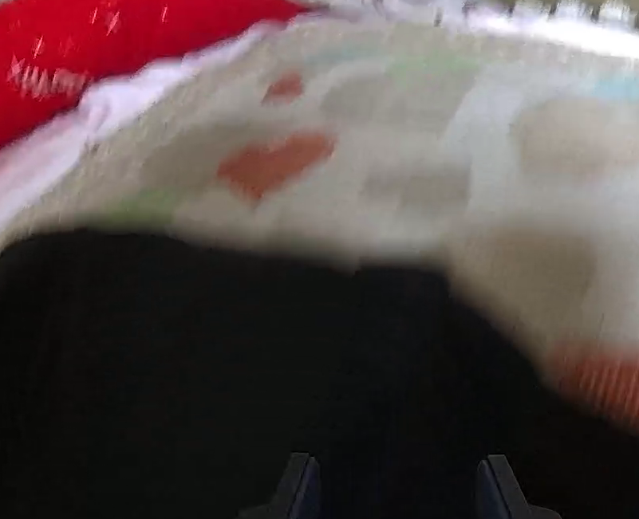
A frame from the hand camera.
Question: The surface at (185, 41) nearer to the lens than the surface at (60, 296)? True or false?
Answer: False.

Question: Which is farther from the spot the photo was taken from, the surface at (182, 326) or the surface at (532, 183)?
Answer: The surface at (532, 183).

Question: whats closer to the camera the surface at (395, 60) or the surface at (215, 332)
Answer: The surface at (215, 332).

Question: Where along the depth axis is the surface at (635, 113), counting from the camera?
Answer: 0.297m.

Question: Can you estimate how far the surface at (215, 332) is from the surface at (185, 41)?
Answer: 0.641m.

